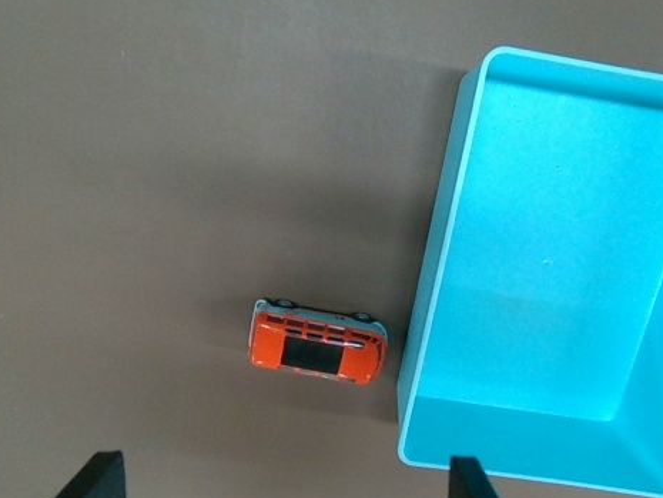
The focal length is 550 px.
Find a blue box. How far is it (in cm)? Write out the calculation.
Location: (435, 267)
Endpoints: (560, 483), (630, 70)
Span in the image = √((630 - 560)² + (483 - 70)²) = 419 px
Real span ≈ 31.3 cm
Depth = focal length × real span / span in the image = 550 × 31.3 / 419 = 41.1 cm
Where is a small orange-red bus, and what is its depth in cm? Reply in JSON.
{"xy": [317, 344], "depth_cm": 46.5}
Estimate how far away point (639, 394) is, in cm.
48.8
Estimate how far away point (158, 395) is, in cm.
53.8
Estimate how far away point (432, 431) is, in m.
0.475
